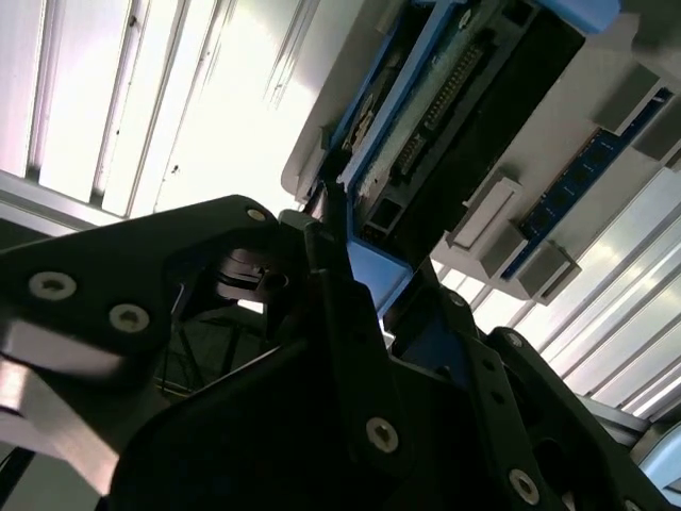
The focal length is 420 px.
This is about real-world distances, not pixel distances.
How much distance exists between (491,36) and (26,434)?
115 millimetres

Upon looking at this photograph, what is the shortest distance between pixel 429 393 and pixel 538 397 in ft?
0.111

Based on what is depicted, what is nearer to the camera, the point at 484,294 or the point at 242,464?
the point at 242,464

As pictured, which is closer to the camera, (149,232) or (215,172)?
(149,232)

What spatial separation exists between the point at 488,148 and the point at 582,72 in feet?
0.595

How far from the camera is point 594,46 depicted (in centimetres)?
22.5

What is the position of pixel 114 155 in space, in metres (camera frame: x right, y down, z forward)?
(-0.140, -0.061, 0.262)

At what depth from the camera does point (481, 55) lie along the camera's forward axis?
0.093 metres

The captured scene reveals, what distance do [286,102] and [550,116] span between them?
0.507ft

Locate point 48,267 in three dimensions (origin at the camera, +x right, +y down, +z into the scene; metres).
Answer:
(-0.046, 0.002, 0.066)

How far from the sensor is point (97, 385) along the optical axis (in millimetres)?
61

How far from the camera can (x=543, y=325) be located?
34.0 centimetres

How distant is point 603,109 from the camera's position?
0.242 m

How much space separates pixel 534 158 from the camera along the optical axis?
258mm

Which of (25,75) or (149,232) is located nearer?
(149,232)

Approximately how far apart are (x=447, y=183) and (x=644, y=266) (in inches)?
11.28

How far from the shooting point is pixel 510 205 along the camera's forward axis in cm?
26.5

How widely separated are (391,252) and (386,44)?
144mm

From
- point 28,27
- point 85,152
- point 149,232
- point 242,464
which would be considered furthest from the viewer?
point 85,152

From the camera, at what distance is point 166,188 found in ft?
0.903

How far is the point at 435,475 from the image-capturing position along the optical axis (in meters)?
0.069

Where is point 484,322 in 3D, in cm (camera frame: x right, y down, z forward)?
(11.7, 5.5, 33.7)

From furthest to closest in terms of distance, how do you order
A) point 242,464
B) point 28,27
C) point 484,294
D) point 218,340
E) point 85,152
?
point 218,340 > point 484,294 > point 85,152 > point 28,27 > point 242,464
